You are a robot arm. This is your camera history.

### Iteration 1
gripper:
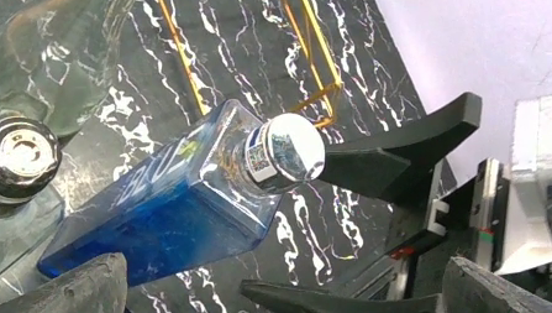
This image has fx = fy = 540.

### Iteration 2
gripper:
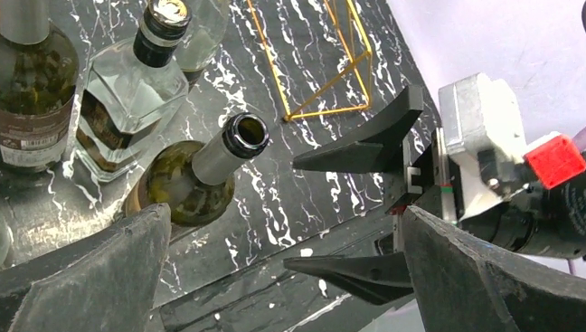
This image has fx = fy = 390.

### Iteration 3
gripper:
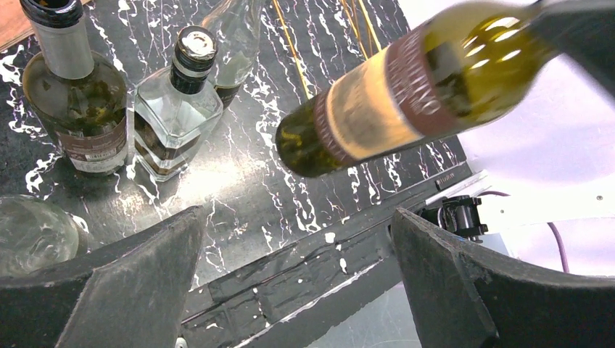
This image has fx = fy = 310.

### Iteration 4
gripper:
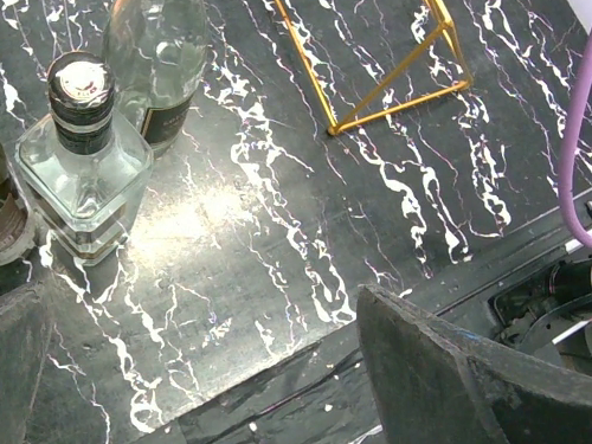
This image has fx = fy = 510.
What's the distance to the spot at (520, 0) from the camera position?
About 73.0cm from the camera.
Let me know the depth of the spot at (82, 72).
21.0cm or so.
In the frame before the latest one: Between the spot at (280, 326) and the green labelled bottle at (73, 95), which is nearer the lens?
The green labelled bottle at (73, 95) is closest.
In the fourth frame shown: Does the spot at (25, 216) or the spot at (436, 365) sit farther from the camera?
That's the spot at (25, 216).
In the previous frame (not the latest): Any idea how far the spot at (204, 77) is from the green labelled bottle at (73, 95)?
About 10.4cm, straight-line.
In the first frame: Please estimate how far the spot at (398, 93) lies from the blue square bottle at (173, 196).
Estimated: 63.7cm.
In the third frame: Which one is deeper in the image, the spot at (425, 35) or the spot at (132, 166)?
It's the spot at (132, 166).
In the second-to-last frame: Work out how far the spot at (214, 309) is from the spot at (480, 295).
Approximately 43.5cm.
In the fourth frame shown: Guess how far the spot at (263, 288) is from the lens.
The camera is 50.8cm from the spot at (263, 288).
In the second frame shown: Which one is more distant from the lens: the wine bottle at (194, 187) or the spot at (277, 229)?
The spot at (277, 229), it's more distant.
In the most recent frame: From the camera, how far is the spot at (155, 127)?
I'd estimate 42.8cm.
